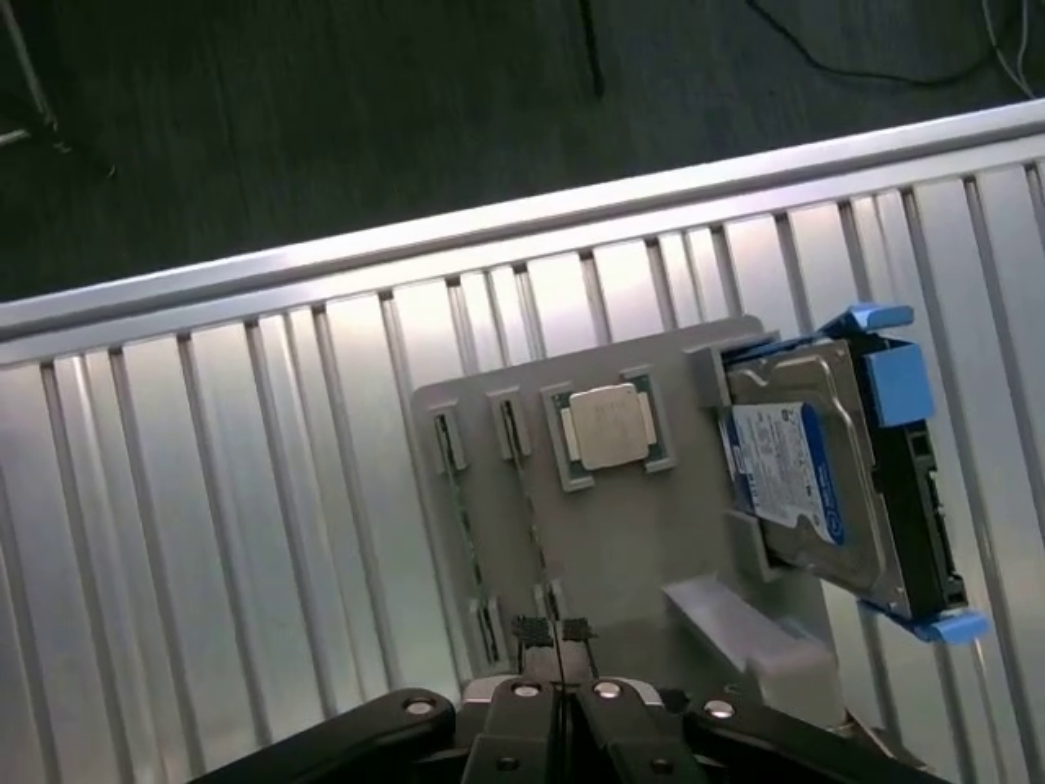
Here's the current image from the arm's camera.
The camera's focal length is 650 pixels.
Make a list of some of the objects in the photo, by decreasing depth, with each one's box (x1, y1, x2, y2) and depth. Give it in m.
gray plastic tray: [413, 317, 829, 686], 0.364 m
CPU processor: [722, 335, 967, 621], 0.248 m

